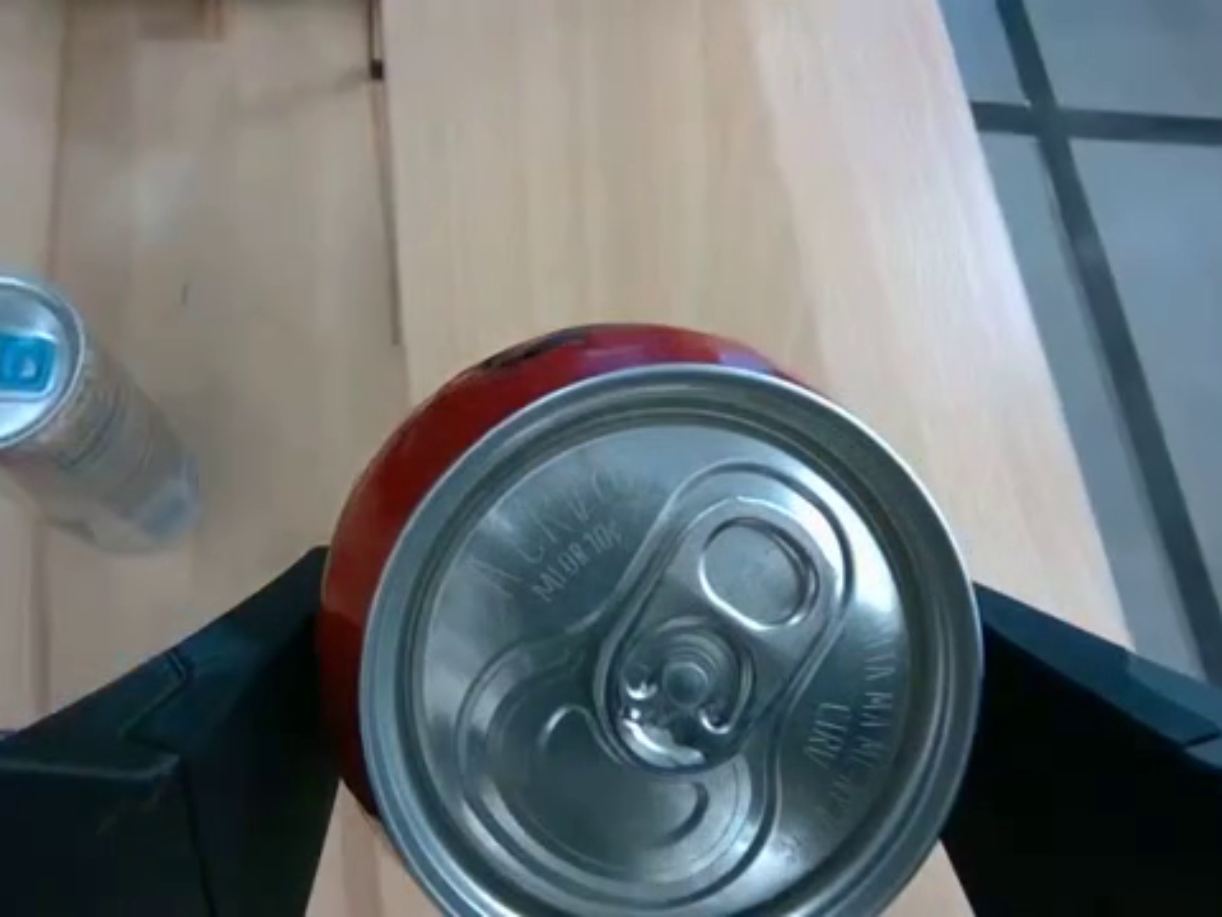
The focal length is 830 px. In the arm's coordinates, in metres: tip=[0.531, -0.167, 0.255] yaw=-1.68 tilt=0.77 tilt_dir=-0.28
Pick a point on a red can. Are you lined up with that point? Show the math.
Red can: pixel (658, 648)
Spot straight below the gripper: (641, 590)
Error right in the image ≈ -0.007 m (measured in the arm's xy plane; from this camera angle, the point appears right of the landing spot)
Error up in the image ≈ -0.013 m
Image right, in the arm's axes = (cos(yaw), sin(yaw)) = (cos(-1.68), sin(-1.68)) = (-0.109, -0.994)
Image up, in the arm's axes = (-sin(yaw), cos(yaw)) = (0.994, -0.109)
Move = error right × image right + error up × image up = -0.007 × (-0.109, -0.994) + (-0.013) × (0.994, -0.109) = (-0.012, 0.008) m
Goal = tip + move = (0.531, -0.167) + (-0.012, 0.008) = (0.519, -0.159) m
Distance to move = √((-0.012)² + 0.008²) = 0.014 m
Lined up (within 0.02 m)? 0.014 < 0.02, so yes
